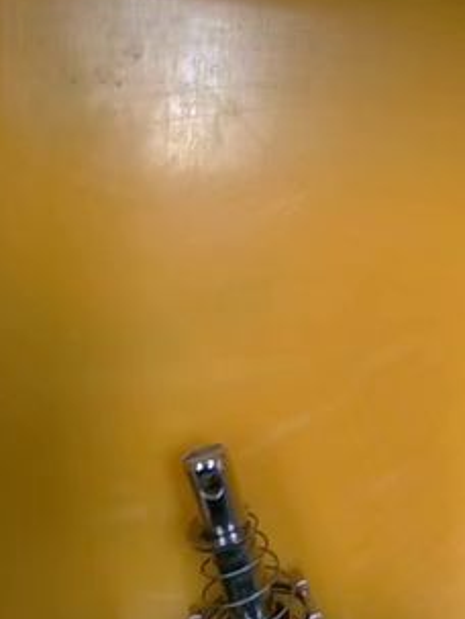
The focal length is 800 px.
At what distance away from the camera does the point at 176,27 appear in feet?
0.285

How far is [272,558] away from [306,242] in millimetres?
40

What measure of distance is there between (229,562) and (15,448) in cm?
2.9

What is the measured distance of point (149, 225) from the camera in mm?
89

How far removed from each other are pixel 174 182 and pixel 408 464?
4.6 cm

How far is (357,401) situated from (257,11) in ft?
0.154

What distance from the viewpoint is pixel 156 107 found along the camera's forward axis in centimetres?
8.8

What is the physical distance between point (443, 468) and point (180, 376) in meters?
0.037

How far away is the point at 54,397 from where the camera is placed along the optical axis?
0.090m

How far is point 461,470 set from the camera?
10.3 centimetres

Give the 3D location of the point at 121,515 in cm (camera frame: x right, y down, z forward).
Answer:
(-1.3, 2.4, 9.4)

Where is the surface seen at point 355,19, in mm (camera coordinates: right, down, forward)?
(14, -33, 91)

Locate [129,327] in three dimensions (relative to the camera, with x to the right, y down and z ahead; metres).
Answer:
(-0.011, 0.002, 0.090)

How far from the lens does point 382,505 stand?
0.101 metres

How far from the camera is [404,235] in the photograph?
0.096 meters

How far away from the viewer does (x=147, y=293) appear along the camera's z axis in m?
0.090

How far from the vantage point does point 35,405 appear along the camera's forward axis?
0.090 m
